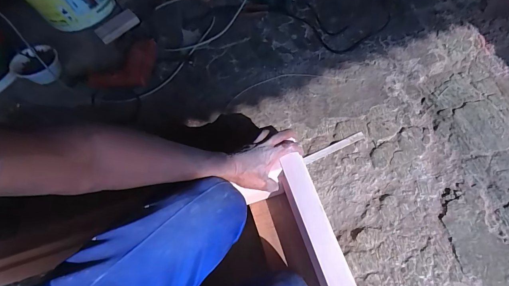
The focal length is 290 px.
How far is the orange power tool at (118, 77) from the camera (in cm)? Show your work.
Edge pixels: (73, 84), (151, 38)
True size across the view ≈ 28.6 cm
Size in pixels = sqrt((151 - 73)^2 + (84 - 38)^2) = 91 px
Depth = focal length * true size / size in pixels = 290 * 28.6 / 91 = 91.1 cm
